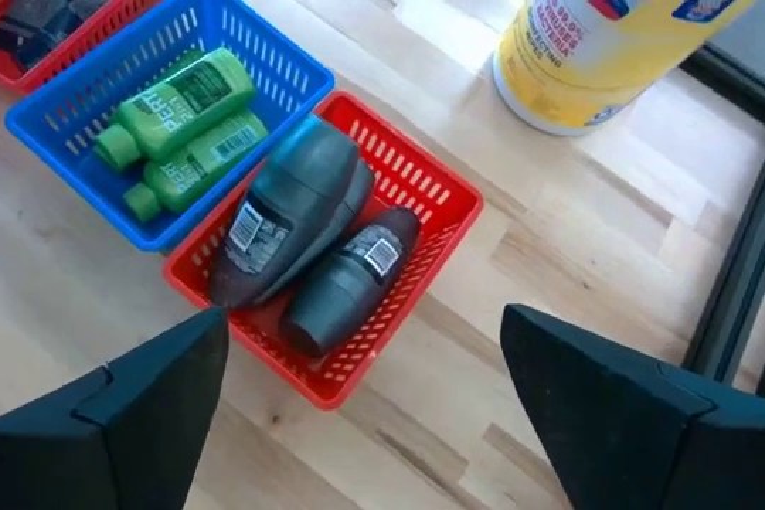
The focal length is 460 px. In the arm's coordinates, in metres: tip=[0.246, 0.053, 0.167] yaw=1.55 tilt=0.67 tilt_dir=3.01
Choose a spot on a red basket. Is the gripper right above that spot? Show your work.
Red basket: at (417, 184)
Spot straight below the gripper: (325, 370)
Gap right in the picture: about 0.056 m
Gap up in the picture: about 0.113 m
Picture right, in the arm's axes = (cos(yaw), sin(yaw)) = (cos(1.55), sin(1.55)) = (0.021, 1.000)
Picture up, in the arm's axes = (-sin(yaw), cos(yaw)) = (-1.000, 0.021)
Move = gap right * picture right + gap up * picture up = 0.056 * (0.021, 1.000) + 0.113 * (-1.000, 0.021) = (-0.112, 0.058) m
Goal = tip + move = (0.246, 0.053) + (-0.112, 0.058) = (0.134, 0.111) m
Distance to move = sqrt((-0.112)^2 + 0.058^2) = 0.126 m
Lined up (within 0.02 m)? 0.126 >= 0.02, so no
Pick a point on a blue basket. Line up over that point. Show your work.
Blue basket: at (58, 119)
Spot straight below the gripper: (325, 370)
Gap right in the picture: about -0.159 m
Gap up in the picture: about 0.138 m
Picture right, in the arm's axes = (cos(yaw), sin(yaw)) = (cos(1.55), sin(1.55)) = (0.021, 1.000)
Picture up, in the arm's axes = (-sin(yaw), cos(yaw)) = (-1.000, 0.021)
Move = gap right * picture right + gap up * picture up = -0.159 * (0.021, 1.000) + 0.138 * (-1.000, 0.021) = (-0.141, -0.156) m
Goal = tip + move = (0.246, 0.053) + (-0.141, -0.156) = (0.105, -0.103) m
Distance to move = sqrt((-0.141)^2 + (-0.156)^2) = 0.210 m
Lined up already (within 0.02 m)? 0.210 >= 0.02, so no
